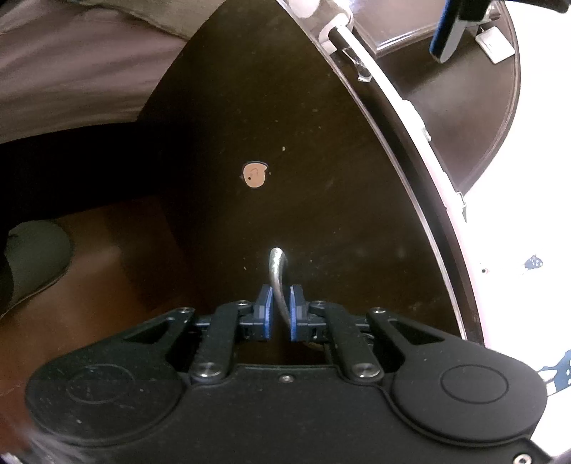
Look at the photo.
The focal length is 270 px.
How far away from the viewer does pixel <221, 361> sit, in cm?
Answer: It's 6.1 cm away.
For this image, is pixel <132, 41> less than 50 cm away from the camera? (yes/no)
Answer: yes
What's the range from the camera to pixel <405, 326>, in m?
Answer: Roughly 0.081 m from the viewpoint.
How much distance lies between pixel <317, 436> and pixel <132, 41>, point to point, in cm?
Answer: It's about 31.8 cm.
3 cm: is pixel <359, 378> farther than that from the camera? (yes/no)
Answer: yes
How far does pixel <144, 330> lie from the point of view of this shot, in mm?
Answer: Depth: 73 mm.
